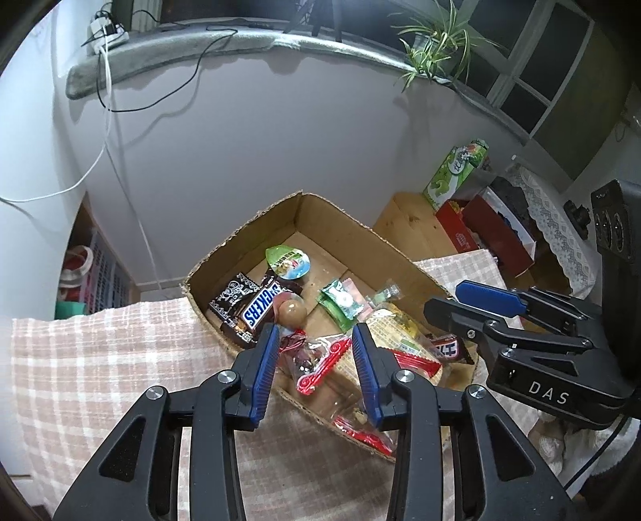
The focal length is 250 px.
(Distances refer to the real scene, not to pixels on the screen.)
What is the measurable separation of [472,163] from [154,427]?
0.902 m

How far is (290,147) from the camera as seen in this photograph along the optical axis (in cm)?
55.1

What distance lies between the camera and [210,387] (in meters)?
0.070

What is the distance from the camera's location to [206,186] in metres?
0.561

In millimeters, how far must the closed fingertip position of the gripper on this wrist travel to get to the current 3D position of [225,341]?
71

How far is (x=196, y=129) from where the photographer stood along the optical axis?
0.420 metres

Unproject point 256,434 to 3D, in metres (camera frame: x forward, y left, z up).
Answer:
(0.177, 0.053, -0.149)

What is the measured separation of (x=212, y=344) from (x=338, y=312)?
0.427 ft

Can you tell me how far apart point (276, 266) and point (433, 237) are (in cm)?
67.4

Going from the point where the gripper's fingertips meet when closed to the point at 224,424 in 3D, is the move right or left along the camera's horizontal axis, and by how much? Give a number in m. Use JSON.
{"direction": "left", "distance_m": 0.026}

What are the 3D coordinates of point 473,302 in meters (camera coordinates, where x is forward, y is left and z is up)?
(0.158, -0.120, -0.028)

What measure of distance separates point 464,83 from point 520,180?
3.011 ft

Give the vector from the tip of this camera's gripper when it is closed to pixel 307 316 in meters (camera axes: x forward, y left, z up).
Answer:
(0.115, 0.009, -0.017)

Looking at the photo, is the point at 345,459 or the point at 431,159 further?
the point at 431,159

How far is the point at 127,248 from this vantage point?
619 mm

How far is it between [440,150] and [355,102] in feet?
1.264

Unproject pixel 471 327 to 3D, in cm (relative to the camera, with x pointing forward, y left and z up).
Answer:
(10.9, -8.2, -3.3)

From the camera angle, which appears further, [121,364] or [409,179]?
[409,179]

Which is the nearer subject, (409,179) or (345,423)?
(345,423)

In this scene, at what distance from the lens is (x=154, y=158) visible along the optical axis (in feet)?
1.417

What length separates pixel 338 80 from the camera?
42.1 cm

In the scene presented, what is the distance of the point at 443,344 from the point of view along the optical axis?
0.212 m

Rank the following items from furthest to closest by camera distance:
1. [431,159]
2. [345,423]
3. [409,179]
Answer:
1. [409,179]
2. [431,159]
3. [345,423]

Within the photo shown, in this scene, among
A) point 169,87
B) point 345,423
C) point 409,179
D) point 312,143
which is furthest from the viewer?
point 409,179

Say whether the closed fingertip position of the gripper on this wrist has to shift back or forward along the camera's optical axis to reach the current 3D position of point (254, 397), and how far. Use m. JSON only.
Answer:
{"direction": "back", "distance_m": 0.059}

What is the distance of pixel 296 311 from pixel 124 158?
0.532 meters

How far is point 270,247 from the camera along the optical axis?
0.876ft
